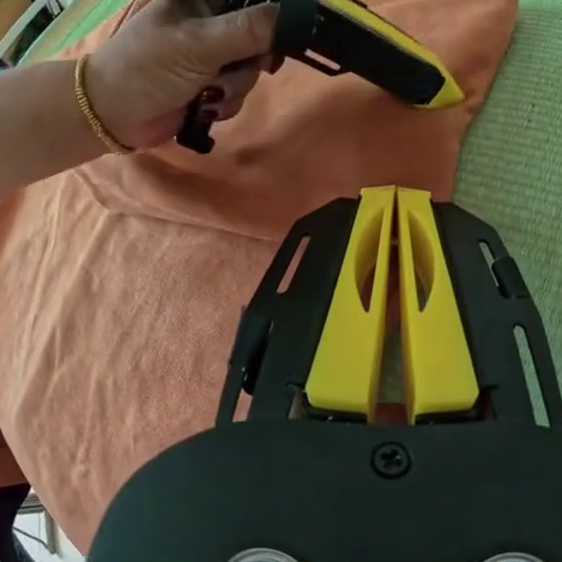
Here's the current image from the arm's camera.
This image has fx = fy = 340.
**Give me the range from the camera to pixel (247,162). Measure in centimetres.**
Approximately 24 centimetres.

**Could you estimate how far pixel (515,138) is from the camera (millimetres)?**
I'd estimate 164 millimetres.

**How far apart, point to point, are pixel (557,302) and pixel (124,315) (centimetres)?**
Around 30 centimetres.

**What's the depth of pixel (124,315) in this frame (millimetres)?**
263 millimetres from the camera.

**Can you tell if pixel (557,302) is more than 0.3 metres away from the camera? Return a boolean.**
False

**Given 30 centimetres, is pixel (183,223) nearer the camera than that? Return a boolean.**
True

